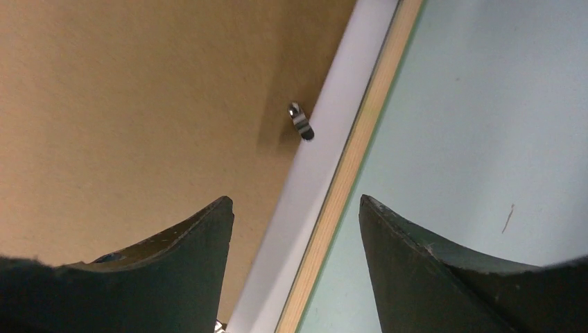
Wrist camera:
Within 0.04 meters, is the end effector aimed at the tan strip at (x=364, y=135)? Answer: no
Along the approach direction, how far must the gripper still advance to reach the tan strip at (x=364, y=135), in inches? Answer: ~4.6 inches
